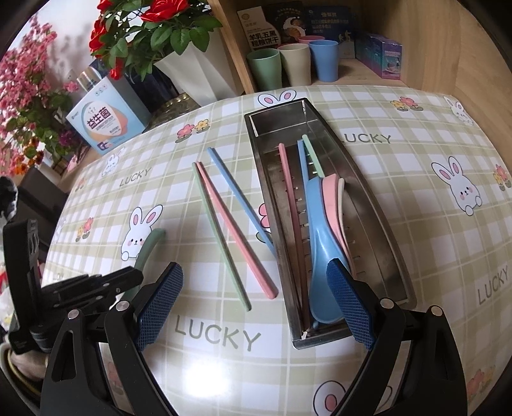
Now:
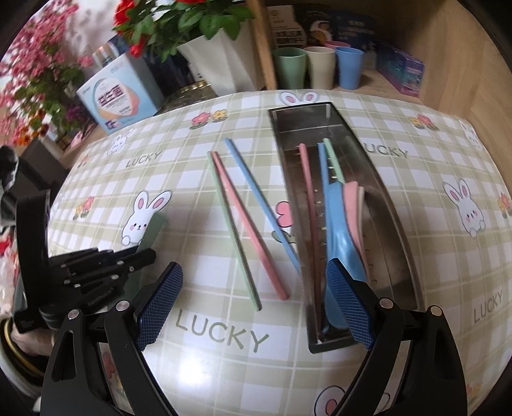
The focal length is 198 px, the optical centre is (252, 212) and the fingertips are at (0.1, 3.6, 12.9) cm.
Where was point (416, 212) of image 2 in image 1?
[403, 196]
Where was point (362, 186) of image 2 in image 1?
[342, 177]
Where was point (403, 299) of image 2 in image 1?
[393, 289]
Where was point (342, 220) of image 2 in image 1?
[322, 215]
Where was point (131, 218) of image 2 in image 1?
[127, 234]
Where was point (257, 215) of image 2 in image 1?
[241, 219]
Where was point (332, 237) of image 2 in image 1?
[313, 233]
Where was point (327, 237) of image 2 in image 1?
[309, 233]
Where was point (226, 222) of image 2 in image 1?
[213, 229]
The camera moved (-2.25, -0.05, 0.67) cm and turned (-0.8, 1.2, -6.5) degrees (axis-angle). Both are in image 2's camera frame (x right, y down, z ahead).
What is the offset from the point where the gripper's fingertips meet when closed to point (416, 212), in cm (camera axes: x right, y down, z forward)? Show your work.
Same point in image 1: (403, 196)
Lens distortion: too large to triangulate
Depth: about 17.3 cm
Right of the camera: about 19.1 cm
Down from the camera: about -0.1 cm
From the fingertips = (right, down, depth) - fingertips = (19.1, -0.1, 17.3) - (0.1, 3.6, 12.9) = (19.0, -3.7, 4.4) cm
Between the fingers? no
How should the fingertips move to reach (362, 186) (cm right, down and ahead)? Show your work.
Same point in image 1: (342, 177)
Lens distortion: too large to triangulate
Depth: about 19.5 cm
Right of the camera: about 12.3 cm
Down from the camera: about -3.0 cm
From the fingertips = (right, down, depth) - fingertips = (12.3, -3.0, 19.5) - (0.1, 3.6, 12.9) = (12.2, -6.6, 6.6) cm
Between the fingers? no
